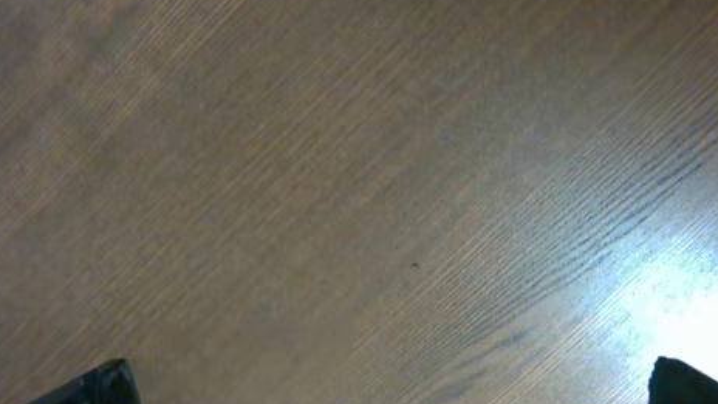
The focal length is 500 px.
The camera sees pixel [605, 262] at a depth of 31.8 cm.
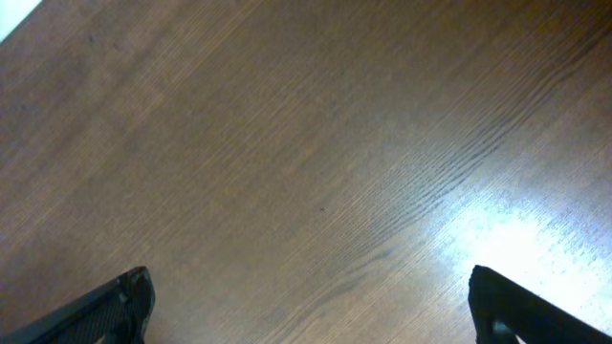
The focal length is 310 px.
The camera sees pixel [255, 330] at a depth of 32.7 cm.
